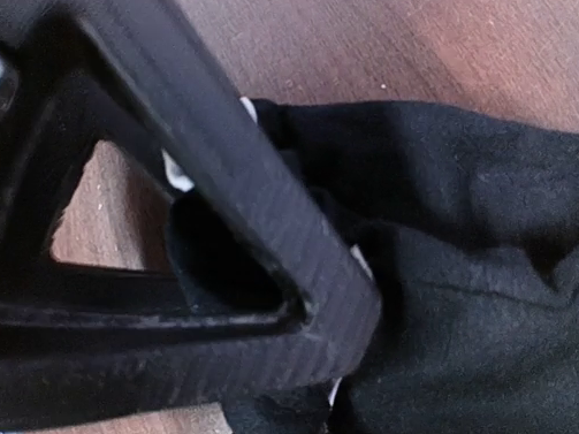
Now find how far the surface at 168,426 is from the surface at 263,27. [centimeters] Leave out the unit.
13.4
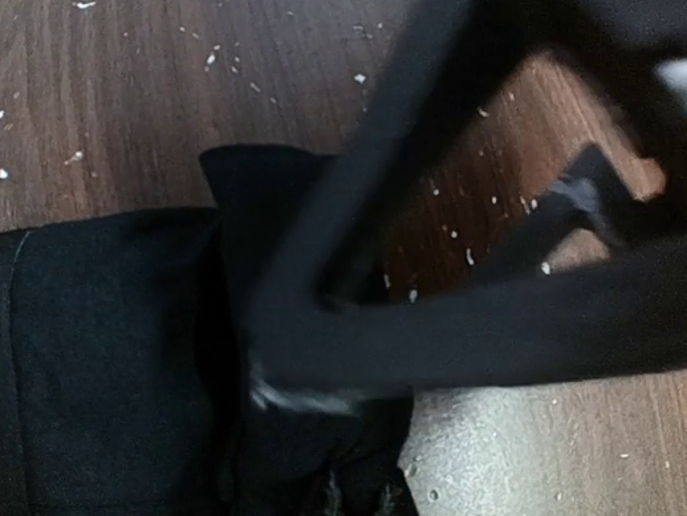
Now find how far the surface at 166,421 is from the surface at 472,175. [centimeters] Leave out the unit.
12.0
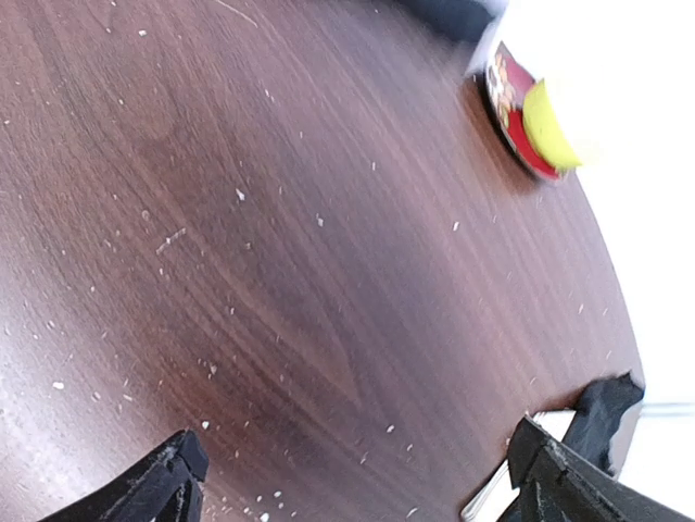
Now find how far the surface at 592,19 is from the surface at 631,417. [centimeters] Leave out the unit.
58.5
